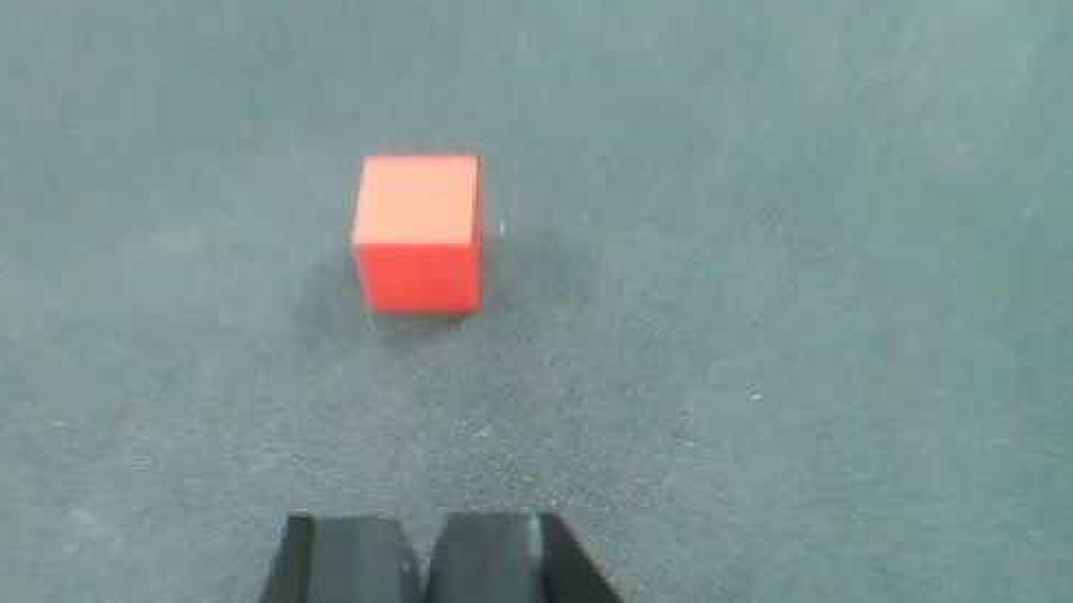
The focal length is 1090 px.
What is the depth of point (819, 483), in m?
0.297
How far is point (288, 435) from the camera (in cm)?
32.0
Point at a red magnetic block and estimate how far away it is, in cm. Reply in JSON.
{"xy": [420, 200], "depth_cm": 32.7}
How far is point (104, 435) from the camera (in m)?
0.326
